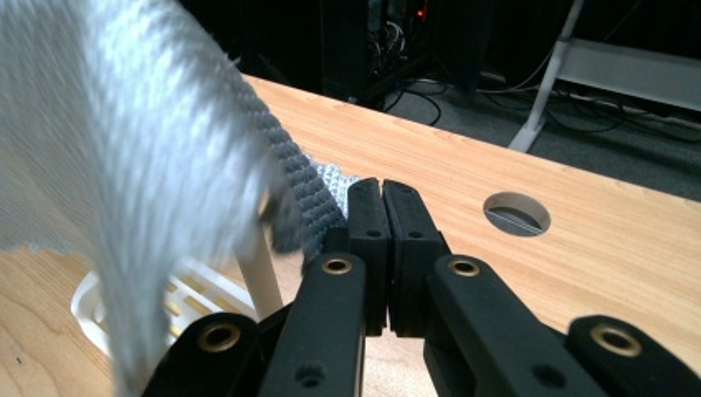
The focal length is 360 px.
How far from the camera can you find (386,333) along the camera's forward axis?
21.0 centimetres

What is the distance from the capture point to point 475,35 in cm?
132.5

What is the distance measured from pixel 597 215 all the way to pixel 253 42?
1323 millimetres

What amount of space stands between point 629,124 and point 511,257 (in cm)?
165.8

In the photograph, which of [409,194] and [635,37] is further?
[635,37]

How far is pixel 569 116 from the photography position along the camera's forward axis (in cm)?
154.3

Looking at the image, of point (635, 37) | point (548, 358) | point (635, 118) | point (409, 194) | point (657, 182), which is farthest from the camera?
point (635, 118)

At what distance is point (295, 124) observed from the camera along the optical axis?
38.4 cm

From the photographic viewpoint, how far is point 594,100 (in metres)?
1.586

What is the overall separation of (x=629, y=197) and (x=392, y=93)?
154.1cm

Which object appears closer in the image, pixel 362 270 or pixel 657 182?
pixel 362 270

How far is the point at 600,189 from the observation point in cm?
29.6

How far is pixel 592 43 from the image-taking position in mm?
1185

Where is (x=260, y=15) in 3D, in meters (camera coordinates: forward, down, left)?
(1.303, -0.671, 0.324)

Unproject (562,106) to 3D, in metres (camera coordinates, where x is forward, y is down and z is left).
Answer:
(1.604, -0.418, -0.963)

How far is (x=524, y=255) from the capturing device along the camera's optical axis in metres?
0.249

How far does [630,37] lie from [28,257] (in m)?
1.834

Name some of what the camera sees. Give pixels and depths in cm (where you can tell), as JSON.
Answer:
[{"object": "basket", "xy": [177, 298], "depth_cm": 21.8}, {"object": "cloth", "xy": [124, 149]}]
